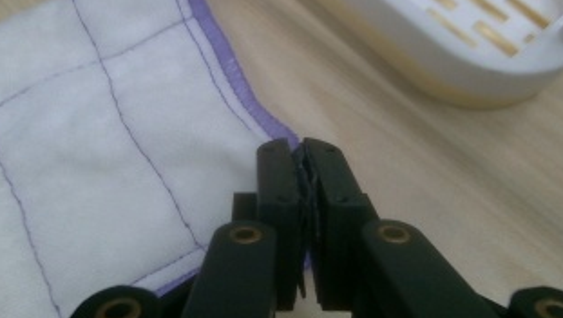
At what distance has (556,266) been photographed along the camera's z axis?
0.421 feet

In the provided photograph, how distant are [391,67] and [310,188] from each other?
3.27 inches

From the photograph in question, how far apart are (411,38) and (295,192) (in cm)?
8.3

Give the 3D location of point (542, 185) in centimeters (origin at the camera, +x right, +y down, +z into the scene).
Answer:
(8.7, 0.9, 13.7)

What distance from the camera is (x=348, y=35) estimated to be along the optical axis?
0.512 feet

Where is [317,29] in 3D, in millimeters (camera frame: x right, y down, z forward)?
(14, -52, 157)

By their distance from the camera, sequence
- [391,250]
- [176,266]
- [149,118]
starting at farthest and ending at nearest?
[149,118], [176,266], [391,250]

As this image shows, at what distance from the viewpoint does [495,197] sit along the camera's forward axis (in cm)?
13.5

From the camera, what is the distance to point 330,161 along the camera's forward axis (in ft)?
0.302

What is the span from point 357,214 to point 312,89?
0.081 metres

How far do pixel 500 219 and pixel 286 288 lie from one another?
91mm

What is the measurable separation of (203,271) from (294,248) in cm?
2.2

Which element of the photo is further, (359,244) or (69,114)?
(69,114)

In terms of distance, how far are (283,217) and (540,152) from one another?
111mm

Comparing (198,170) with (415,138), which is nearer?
(198,170)

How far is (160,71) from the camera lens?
0.147 metres

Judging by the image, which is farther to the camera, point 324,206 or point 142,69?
point 142,69

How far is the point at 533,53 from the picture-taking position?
12.5 cm

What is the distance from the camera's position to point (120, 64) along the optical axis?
149 millimetres

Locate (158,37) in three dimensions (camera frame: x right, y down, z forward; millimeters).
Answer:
(-49, -49, 152)

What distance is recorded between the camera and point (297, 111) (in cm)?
14.5

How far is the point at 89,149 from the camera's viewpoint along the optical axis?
13.7 centimetres

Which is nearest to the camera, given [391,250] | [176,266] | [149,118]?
[391,250]
